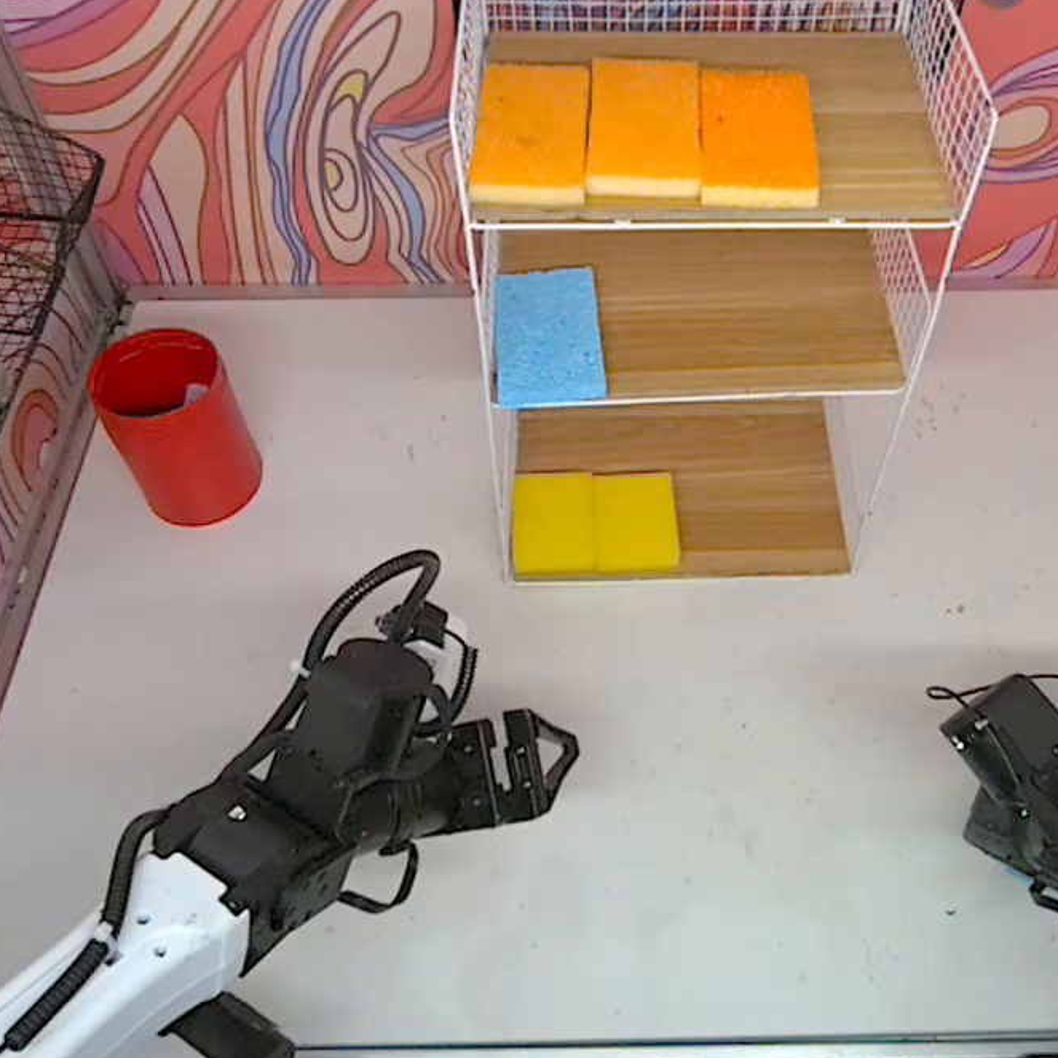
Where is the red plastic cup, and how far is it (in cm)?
(195, 460), 103.2 cm
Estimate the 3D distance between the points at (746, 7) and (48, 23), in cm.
61.5
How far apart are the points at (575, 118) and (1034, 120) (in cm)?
60.7
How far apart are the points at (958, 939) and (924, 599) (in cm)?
27.3
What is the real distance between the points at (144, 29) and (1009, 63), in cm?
79.0
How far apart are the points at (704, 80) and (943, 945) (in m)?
0.621
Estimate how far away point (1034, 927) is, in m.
0.835
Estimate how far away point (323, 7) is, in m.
1.032
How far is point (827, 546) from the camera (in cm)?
102.7
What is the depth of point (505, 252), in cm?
91.7
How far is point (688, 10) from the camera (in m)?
1.055
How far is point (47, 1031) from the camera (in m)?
0.478
